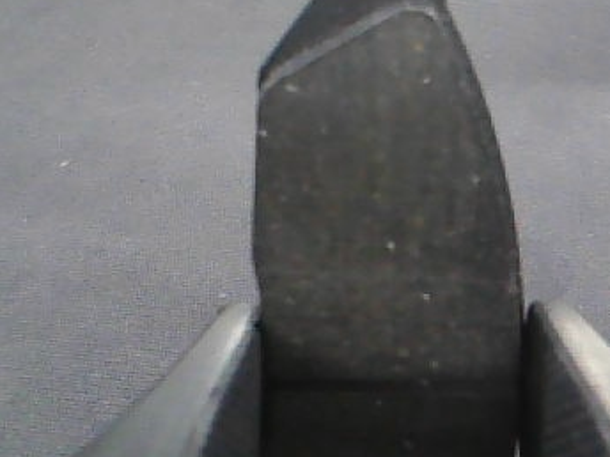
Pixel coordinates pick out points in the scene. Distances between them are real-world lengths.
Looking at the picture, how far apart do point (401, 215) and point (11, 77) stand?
654mm

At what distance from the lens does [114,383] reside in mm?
458

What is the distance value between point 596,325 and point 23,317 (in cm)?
30.6

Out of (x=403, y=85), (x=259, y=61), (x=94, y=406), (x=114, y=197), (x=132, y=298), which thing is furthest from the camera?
(x=259, y=61)

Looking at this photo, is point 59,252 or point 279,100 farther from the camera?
point 59,252

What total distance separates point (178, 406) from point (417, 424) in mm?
43

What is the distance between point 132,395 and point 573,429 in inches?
14.90

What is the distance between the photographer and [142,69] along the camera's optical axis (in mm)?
707

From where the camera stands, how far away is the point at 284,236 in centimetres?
12.2

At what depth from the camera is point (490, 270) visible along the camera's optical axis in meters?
0.118

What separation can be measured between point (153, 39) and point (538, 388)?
0.682m

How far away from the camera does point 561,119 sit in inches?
23.63

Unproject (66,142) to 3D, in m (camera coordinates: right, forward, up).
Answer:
(-0.166, 0.634, 0.061)

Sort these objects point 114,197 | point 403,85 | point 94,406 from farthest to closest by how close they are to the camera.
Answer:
point 114,197, point 94,406, point 403,85

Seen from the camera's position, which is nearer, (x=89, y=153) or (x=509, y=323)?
(x=509, y=323)

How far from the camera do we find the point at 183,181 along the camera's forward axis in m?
0.583

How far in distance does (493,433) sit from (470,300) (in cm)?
2.1

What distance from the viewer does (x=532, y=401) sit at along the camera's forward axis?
11.0 cm

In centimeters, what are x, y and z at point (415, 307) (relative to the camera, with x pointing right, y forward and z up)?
(1.5, 12.0, -1.1)

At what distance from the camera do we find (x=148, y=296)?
0.503 metres

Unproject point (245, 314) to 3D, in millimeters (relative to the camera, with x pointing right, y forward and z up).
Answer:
(-8, 120, -11)

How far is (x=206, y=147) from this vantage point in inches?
24.09
